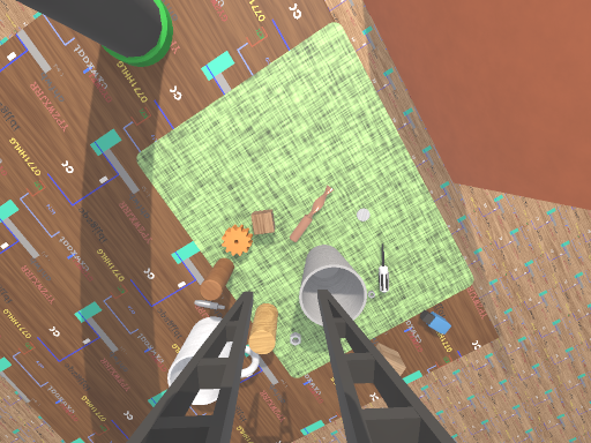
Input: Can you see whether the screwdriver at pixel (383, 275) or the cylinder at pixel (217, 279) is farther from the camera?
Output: It would be the screwdriver.
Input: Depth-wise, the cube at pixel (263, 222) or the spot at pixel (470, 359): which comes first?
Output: The cube at pixel (263, 222) is closer.
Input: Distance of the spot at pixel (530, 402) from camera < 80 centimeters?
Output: no
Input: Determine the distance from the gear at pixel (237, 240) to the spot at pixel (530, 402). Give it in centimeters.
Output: Somewhere around 172.3 centimeters.
